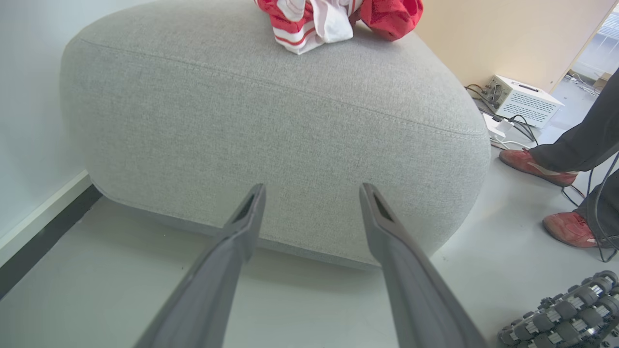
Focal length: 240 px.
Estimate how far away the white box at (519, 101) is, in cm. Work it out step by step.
Actual size ≈ 34.6 cm
Edges: (484, 90), (554, 113)
Size in the image = √((554 - 484)² + (113 - 90)²) = 74 px
Distance from the camera = focal length · actual size / size in the image = 240 · 34.6 / 74 = 112.2 cm
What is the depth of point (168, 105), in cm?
23.5
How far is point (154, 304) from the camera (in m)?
0.33
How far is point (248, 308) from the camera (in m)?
0.36
